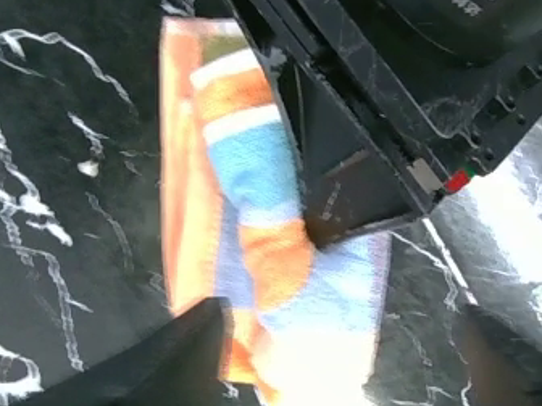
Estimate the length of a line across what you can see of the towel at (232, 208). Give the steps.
Physical size ~ 13.5 cm
Opposite edges: (161, 111), (361, 383)
Size in pixels = sqrt((361 - 161)**2 + (383 - 111)**2) = 338 px
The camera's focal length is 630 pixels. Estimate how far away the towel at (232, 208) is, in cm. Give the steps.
Depth = focal length * physical size / size in pixels = 630 * 13.5 / 338 = 25.2 cm
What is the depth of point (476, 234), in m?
0.271
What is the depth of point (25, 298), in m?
0.283
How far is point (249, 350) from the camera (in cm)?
25.1
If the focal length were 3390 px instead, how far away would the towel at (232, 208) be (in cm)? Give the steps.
Depth = focal length * physical size / size in pixels = 3390 * 13.5 / 338 = 135.4 cm
